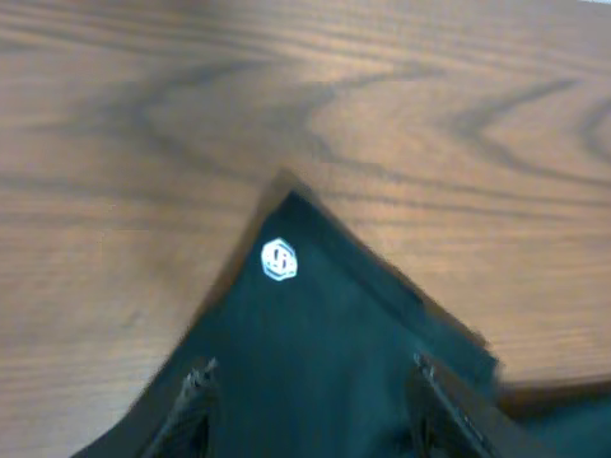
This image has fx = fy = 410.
<question>In terms of distance to the camera, which is greater: the spot at pixel 1,304 or the spot at pixel 479,426?</question>
<answer>the spot at pixel 1,304</answer>
<question>Distance of the spot at pixel 339,201 relative to the spot at pixel 85,54? Round it. Say it as you would aloud.</question>
<answer>fifteen centimetres</answer>
<question>Tell me the distance from the camera to the spot at pixel 462,112. Round it. Say it as you would aloud.</question>
<answer>twenty-five centimetres</answer>
<question>How much distance separates the camera from the spot at pixel 163,146? Round it. Say it as you would aloud.</question>
<answer>twenty-one centimetres</answer>
<question>So how far away from us is the spot at pixel 85,54 in this picture? Round it. Say it as you would aloud.</question>
<answer>twenty-one centimetres</answer>
<question>Work out how far the spot at pixel 339,201 is from the camera's viewpoint. Round it. Say it as you would aloud.</question>
<answer>twenty-three centimetres</answer>
<question>In the actual world, the spot at pixel 1,304 is how far from the spot at pixel 163,146? Round it. Say it as you would aloud.</question>
<answer>ten centimetres</answer>
